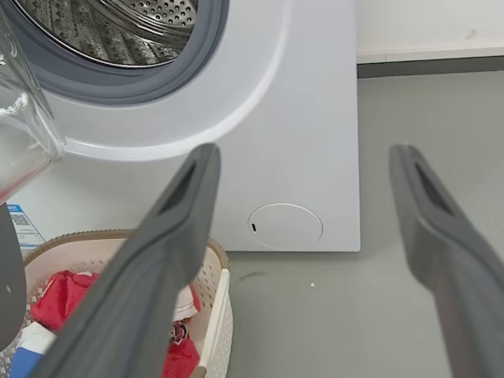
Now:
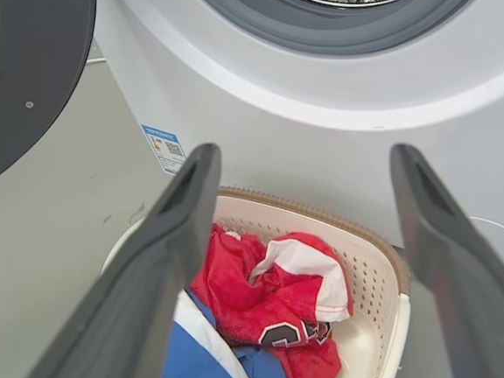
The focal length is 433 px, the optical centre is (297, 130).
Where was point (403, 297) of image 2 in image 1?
[224, 271]
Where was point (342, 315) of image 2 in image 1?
[190, 311]
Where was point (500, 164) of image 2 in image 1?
[273, 158]
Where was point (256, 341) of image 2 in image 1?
hidden
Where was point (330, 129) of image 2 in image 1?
[150, 162]
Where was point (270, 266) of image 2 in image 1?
hidden
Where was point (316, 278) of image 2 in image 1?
hidden
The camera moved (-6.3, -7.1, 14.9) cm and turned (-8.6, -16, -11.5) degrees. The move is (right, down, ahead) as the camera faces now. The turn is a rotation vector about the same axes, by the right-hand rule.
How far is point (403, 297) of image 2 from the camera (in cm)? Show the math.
In image 1: (224, 271)
Lens distortion: small
Corrected for the turn = (224, 271) rotated by (8.6, 16, 11.5) degrees = (327, 196)
Shift in y = 196 - 297 = -101 px
Pixels from centre = 196 - 130 = 66 px
Depth = (focal length × move down - pixels from centre × move ahead) / shift = (433 × (-7.1) - 66 × 14.9) / (-101) = (-3074.3 - 983.4) / (-101) = -4057.7 / (-101) = 40.2 cm
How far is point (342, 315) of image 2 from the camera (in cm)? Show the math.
In image 1: (190, 311)
Lens distortion: small
Corrected for the turn = (190, 311) rotated by (8.6, 16, 11.5) degrees = (290, 223)
Shift in y = 223 - 315 = -92 px
Pixels from centre = 223 - 130 = 93 px
Depth = (focal length × move down - pixels from centre × move ahead) / shift = (433 × (-7.1) - 93 × 14.9) / (-92) = (-3074.3 - 1385.7) / (-92) = -4460 / (-92) = 48.5 cm
